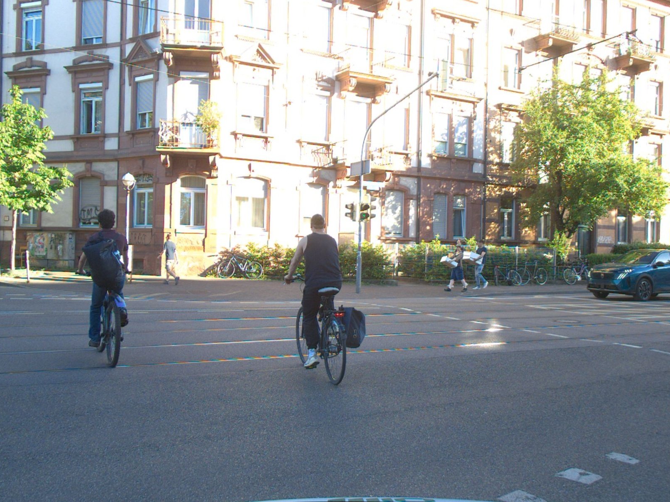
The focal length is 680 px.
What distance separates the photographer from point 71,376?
714 cm

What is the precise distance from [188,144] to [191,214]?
2.57 metres

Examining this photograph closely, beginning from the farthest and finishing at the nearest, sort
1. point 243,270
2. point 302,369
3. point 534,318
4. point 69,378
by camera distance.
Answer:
1. point 243,270
2. point 534,318
3. point 302,369
4. point 69,378

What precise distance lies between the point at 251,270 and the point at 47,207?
26.3 feet

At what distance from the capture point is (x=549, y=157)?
28.5 meters

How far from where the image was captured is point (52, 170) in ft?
82.4

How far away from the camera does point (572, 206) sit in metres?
29.5

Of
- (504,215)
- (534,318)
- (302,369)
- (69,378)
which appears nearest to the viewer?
(69,378)

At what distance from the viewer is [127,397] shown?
6.24 meters

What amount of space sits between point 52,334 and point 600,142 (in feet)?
82.8

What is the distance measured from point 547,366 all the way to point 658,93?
36755mm

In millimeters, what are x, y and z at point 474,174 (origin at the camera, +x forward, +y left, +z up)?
(32456, -6725, 3538)

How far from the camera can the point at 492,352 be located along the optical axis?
952 cm

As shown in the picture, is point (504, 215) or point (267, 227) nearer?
point (267, 227)

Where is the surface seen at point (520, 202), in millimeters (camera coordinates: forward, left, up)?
(30361, -8372, 2086)

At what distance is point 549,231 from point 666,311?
17804mm

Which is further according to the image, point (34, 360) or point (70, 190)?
point (70, 190)

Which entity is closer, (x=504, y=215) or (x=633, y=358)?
(x=633, y=358)

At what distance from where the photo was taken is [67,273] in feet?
85.0

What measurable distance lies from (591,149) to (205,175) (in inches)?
642

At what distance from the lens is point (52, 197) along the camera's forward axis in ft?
87.8

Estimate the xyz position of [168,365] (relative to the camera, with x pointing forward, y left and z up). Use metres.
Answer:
(8.03, 1.96, -1.29)

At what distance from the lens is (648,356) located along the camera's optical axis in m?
9.74
